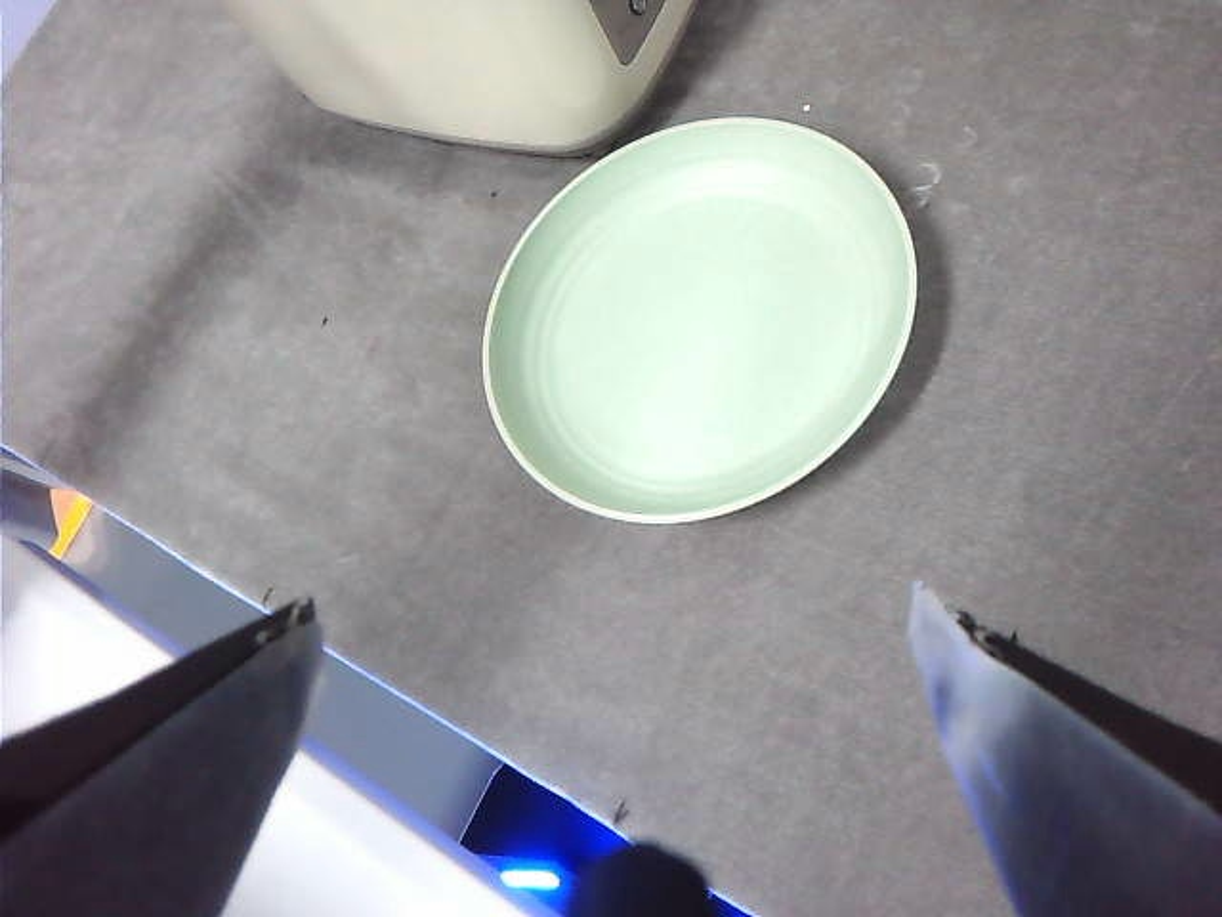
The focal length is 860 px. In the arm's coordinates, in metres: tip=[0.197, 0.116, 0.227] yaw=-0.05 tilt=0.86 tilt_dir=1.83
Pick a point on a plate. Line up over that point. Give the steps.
Plate: at (701, 316)
Going straight down, the gripper lands at: (814, 763)
Gap right in the image ≈ -0.033 m
Gap up in the image ≈ 0.192 m
Image right, in the arm's axes = (cos(yaw), sin(yaw)) = (cos(-0.05), sin(-0.05)) = (0.999, -0.050)
Image up, in the arm's axes = (-sin(yaw), cos(yaw)) = (0.050, 0.999)
Move = gap right * image right + gap up * image up = -0.033 * (0.999, -0.050) + 0.192 * (0.050, 0.999) = (-0.023, 0.193) m
New position = tip + move = (0.197, 0.116) + (-0.023, 0.193) = (0.174, 0.309) m
Distance to move = sqrt((-0.023)^2 + 0.193^2) = 0.194 m
Lined up before moving (within 0.02 m)? 0.194 >= 0.02, so no
